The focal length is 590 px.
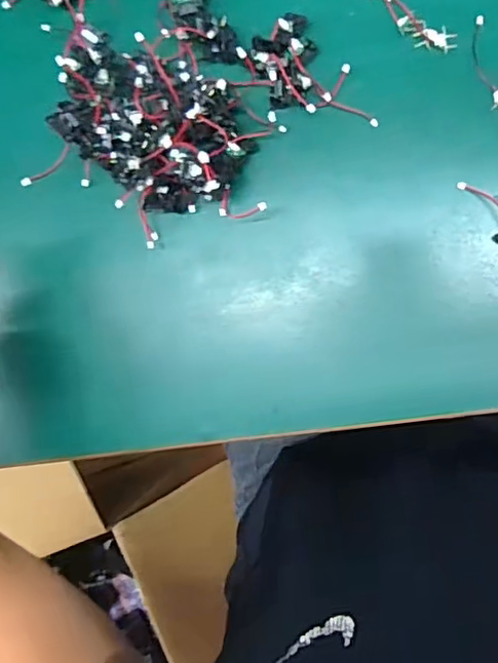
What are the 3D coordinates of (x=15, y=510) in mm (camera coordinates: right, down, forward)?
(-194, 150, 523)

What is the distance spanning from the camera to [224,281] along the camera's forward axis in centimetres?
42.8

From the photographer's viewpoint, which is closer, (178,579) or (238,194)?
(238,194)

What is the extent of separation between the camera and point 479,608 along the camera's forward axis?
1.086 ft

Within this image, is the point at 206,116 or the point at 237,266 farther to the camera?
the point at 237,266

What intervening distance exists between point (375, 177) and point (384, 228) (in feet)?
0.12

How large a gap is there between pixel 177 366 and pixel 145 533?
0.25 m

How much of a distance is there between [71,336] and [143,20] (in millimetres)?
239

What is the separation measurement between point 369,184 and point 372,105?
0.170ft

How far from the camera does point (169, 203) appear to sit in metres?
0.40

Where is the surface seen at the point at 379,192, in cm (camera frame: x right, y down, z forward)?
(9.0, -9.5, 39.1)

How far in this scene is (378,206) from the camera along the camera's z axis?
392mm

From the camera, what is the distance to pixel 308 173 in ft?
1.31

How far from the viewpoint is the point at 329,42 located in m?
0.38

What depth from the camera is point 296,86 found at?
37.6 cm

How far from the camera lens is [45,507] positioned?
0.55 m

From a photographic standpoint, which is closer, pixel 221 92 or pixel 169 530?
pixel 221 92

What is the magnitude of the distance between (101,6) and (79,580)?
682 millimetres

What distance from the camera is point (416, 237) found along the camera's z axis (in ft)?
1.28

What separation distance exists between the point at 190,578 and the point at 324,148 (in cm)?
44.5

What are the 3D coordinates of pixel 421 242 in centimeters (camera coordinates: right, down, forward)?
(11.8, -6.1, 38.9)
